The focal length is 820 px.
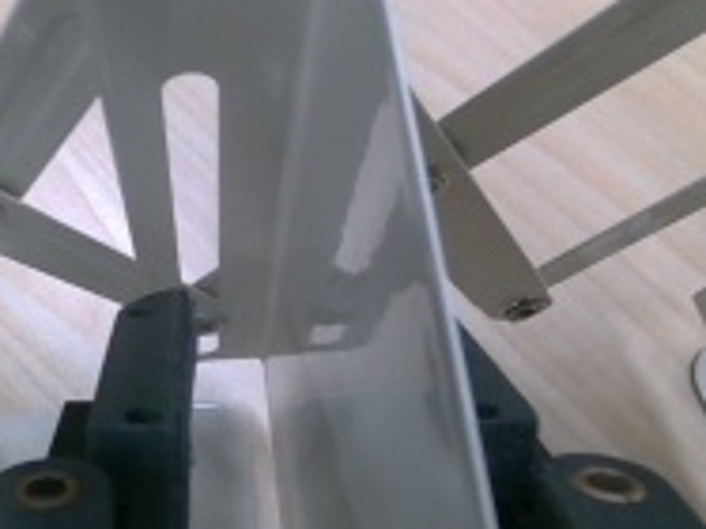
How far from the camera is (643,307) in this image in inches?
9.09

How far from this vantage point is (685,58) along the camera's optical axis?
0.873 ft

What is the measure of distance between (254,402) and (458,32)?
130 millimetres

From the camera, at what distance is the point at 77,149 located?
0.23m

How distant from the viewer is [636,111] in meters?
0.26

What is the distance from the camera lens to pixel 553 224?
23.7 cm

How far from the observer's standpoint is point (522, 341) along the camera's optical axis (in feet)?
0.73

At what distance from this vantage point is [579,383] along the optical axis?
0.22 meters

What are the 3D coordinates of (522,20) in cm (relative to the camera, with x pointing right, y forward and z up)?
(4.9, 26.4, 7.3)

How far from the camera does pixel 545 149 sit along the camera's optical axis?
24.7 cm

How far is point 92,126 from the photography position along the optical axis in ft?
0.75

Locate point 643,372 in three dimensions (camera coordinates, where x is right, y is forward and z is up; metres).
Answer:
(0.072, 0.223, -0.028)

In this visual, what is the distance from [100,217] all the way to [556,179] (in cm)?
12.7

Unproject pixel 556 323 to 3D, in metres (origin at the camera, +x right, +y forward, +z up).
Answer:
(0.051, 0.225, -0.016)
